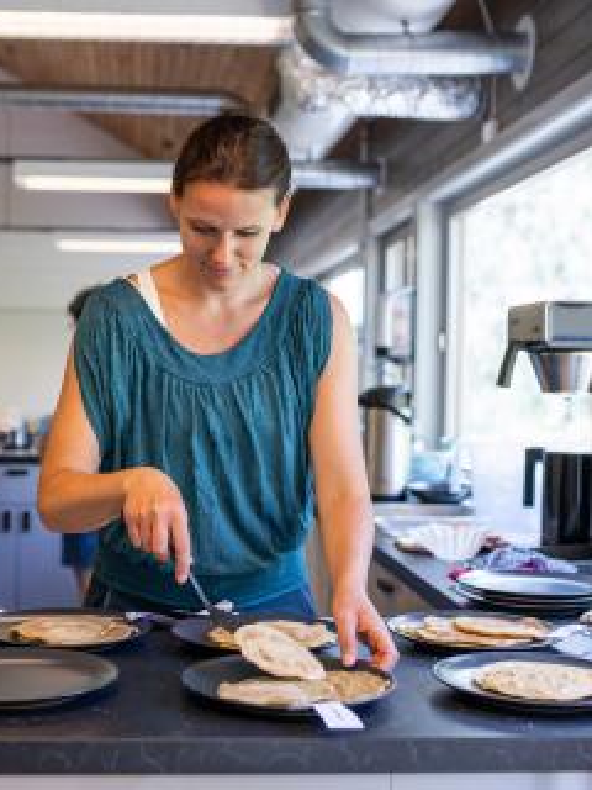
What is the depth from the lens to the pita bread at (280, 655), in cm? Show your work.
Edges: (237, 628), (318, 680)
True size parallel to the image plane ~ 10.8 cm
Size in pixels = sqrt((318 - 237)**2 + (680 - 628)**2) = 96 px
Focal length ~ 1150 px
Depth = focal length * true size / size in pixels = 1150 * 10.8 / 96 = 129.4 cm
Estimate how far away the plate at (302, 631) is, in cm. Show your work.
Edges: (169, 632), (336, 637)
True size parallel to the image plane ~ 21.7 cm
Size in pixels = sqrt((336 - 169)**2 + (637 - 632)**2) = 167 px
Depth = focal length * true size / size in pixels = 1150 * 21.7 / 167 = 149.4 cm
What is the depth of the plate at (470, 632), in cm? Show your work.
Edges: (392, 631), (553, 631)
True size parallel to the image plane ~ 21.9 cm
Size in pixels = 553 - 392 = 161 px
Depth = focal length * true size / size in pixels = 1150 * 21.9 / 161 = 156.4 cm
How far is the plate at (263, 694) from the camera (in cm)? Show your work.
Edges: (180, 682), (394, 689)
True size parallel to the image plane ~ 23.8 cm
Size in pixels = sqrt((394 - 180)**2 + (689 - 682)**2) = 214 px
Depth = focal length * true size / size in pixels = 1150 * 23.8 / 214 = 127.9 cm
